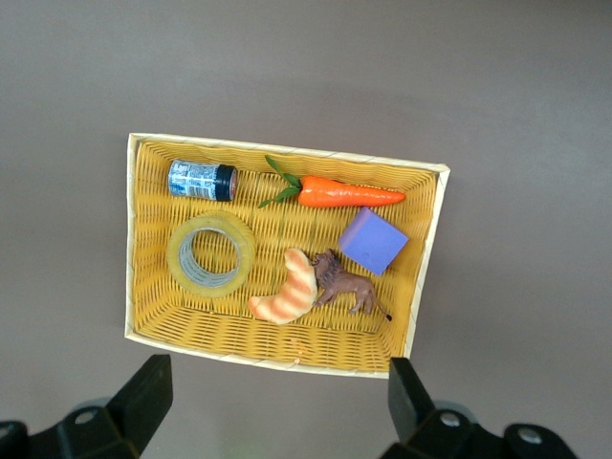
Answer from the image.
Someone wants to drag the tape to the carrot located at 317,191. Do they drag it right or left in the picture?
right
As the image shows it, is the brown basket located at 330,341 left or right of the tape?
right
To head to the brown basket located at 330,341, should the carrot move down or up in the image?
down
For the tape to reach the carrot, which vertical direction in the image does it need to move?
up
